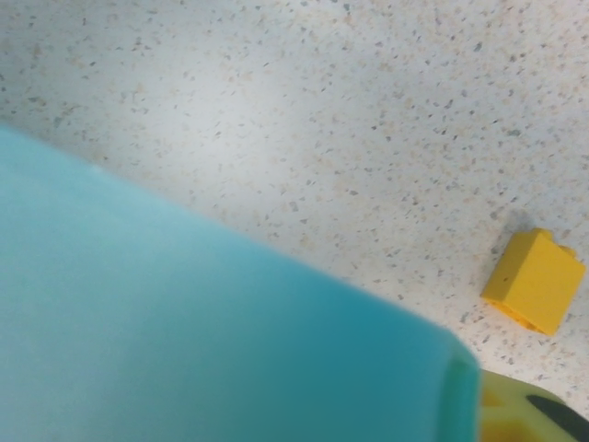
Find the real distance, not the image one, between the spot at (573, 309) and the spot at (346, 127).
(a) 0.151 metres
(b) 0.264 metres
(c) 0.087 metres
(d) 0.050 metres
(a)
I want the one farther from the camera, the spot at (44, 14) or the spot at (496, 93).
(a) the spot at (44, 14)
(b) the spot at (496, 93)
(b)
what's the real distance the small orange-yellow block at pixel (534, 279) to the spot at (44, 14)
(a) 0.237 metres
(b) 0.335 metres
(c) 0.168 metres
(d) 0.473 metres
(a)
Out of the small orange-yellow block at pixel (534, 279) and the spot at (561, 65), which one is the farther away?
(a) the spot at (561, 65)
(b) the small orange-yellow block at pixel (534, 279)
(a)
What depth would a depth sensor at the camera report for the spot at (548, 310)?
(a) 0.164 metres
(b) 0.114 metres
(a)
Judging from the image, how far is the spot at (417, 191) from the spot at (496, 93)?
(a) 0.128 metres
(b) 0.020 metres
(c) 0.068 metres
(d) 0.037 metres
(c)
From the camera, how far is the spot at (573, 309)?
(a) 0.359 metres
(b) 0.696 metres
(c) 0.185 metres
(c)
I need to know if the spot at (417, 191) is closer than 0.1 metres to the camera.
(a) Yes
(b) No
(b)
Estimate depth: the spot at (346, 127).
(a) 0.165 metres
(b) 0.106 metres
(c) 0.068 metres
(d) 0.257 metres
(a)
